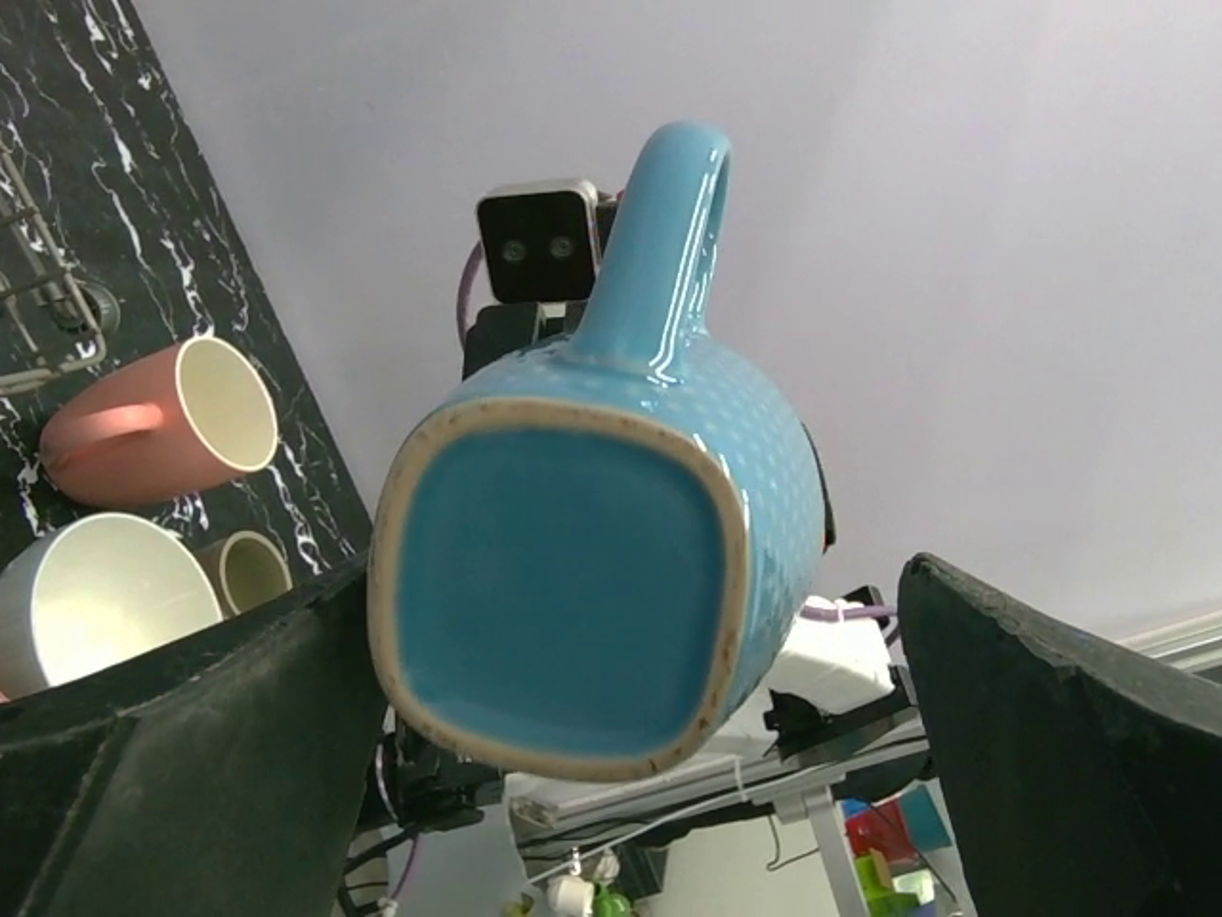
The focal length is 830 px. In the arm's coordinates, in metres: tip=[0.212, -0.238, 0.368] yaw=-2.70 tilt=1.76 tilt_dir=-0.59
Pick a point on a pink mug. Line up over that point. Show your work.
Pink mug: pixel (155, 425)
Where the gripper would land: left of the image
Offset right in the image ≈ -0.047 m, after correcting for the viewing angle (in raw pixels, the point is right of the landing spot)
Offset up in the image ≈ 0.280 m
Image right, in the arm's axes = (cos(yaw), sin(yaw)) = (cos(-2.70), sin(-2.70)) = (-0.904, -0.427)
Image up, in the arm's axes = (-sin(yaw), cos(yaw)) = (0.427, -0.904)
Move = offset right × image right + offset up × image up = -0.047 × (-0.904, -0.427) + 0.280 × (0.427, -0.904) = (0.162, -0.233) m
Target = tip + move = (0.212, -0.238) + (0.162, -0.233) = (0.374, -0.471) m
Distance to move = √(0.162² + (-0.233)²) = 0.284 m
Lined up to begin with (within 0.02 m)? 0.284 ≥ 0.02, so no
